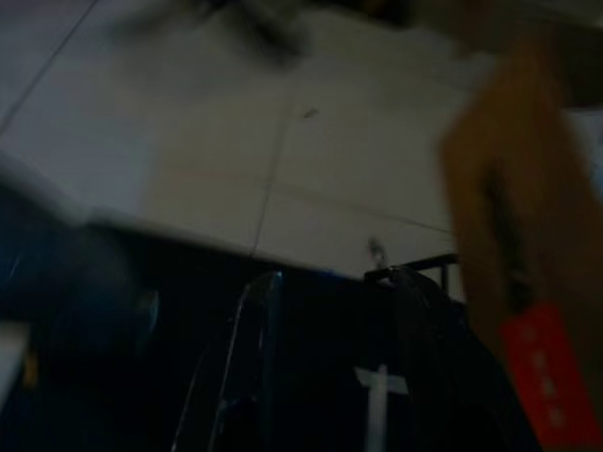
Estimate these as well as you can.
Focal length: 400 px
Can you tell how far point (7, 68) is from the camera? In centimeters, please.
Roughly 95.6 centimeters from the viewpoint.
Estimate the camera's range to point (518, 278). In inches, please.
It's about 11.3 inches away.
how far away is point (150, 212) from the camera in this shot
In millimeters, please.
Its depth is about 837 millimeters.
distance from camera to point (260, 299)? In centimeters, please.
Approximately 8.9 centimeters.
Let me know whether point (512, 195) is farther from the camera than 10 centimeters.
Yes.
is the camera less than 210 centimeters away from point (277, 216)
Yes.
